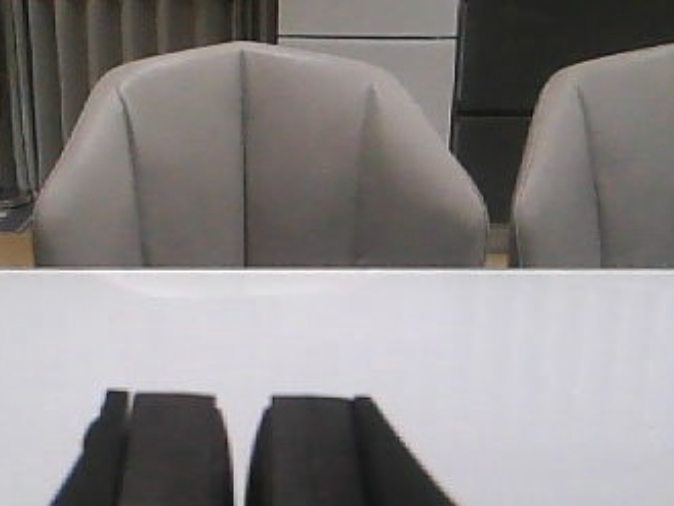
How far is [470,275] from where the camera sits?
2.888 ft

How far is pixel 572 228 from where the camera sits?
3.748 ft

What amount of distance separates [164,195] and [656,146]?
0.57 m

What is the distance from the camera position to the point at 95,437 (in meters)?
0.10

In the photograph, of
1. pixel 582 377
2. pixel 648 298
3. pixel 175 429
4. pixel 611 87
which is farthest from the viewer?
pixel 611 87

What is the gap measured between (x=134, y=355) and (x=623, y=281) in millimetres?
429

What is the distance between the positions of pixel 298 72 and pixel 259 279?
1.279 ft

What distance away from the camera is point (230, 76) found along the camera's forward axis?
45.59 inches

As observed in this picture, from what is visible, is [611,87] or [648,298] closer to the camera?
[648,298]

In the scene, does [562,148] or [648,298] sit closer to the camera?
[648,298]

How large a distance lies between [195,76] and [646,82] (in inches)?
20.75

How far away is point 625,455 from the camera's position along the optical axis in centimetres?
58.2

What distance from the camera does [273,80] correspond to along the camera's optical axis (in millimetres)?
1159

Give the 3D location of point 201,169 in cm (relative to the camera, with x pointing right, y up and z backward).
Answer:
(-15.4, 9.6, -113.5)

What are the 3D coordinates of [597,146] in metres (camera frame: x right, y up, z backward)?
(0.295, 0.122, -1.184)

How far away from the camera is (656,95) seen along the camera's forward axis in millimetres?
1215

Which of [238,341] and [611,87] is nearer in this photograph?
[238,341]

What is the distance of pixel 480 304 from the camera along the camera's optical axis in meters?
0.81

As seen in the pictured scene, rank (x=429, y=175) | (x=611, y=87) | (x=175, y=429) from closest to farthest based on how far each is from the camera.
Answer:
(x=175, y=429), (x=429, y=175), (x=611, y=87)

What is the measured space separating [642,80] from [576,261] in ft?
0.79

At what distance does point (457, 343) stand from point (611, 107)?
0.57 m

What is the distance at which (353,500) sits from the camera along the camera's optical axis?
0.10 m

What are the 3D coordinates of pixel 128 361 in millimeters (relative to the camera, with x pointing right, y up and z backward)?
(-143, -74, -679)
